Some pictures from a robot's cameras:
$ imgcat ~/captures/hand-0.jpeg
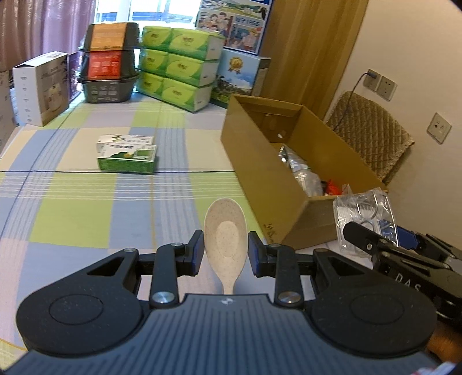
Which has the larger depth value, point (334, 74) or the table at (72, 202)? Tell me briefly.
Point (334, 74).
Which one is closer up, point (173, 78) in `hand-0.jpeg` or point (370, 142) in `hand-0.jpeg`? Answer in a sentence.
Point (173, 78) in `hand-0.jpeg` is in front.
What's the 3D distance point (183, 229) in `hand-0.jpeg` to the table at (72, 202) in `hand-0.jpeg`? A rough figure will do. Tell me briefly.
Straight line: 21 cm.
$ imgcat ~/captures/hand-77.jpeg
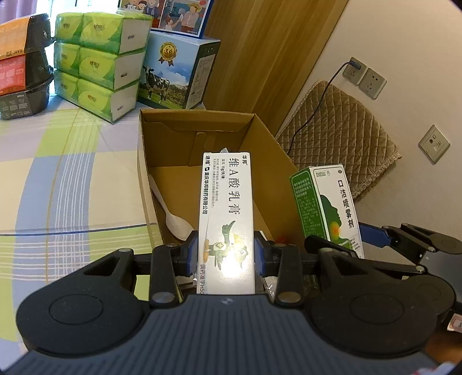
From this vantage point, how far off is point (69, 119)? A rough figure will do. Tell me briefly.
40 cm.
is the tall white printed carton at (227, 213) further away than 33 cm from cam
no
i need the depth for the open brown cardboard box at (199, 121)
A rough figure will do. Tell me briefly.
Depth: 35 cm.
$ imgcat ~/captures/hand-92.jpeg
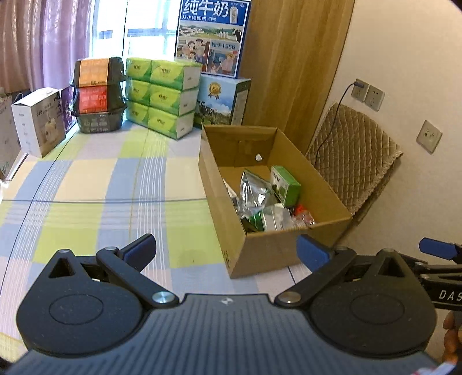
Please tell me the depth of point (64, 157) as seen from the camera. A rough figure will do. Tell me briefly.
Maybe 52 cm.
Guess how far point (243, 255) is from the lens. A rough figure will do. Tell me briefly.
Estimated at 30 cm.
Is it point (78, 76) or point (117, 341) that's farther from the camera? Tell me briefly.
Point (78, 76).
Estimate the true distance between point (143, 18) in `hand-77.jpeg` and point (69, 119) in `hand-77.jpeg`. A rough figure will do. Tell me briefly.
Just about 29 cm.
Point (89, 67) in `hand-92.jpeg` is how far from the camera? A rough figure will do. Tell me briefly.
About 50 cm.
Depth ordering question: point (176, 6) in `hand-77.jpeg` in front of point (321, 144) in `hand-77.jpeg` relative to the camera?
yes
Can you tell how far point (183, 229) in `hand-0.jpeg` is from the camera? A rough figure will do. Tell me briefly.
About 33 cm from the camera.
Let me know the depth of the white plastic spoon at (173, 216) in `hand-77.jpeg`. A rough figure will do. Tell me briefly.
Close to 34 cm.
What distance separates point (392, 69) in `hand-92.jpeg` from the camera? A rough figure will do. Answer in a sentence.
Point (392, 69) in `hand-92.jpeg` sits about 56 cm away.
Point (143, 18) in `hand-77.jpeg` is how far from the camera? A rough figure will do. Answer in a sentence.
That's 31 cm.
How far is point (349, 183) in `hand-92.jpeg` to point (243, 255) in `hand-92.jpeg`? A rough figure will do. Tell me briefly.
Approximately 68 cm.
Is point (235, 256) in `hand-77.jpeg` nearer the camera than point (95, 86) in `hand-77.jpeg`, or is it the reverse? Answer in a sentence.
Pretty sure it's point (235, 256) in `hand-77.jpeg`.
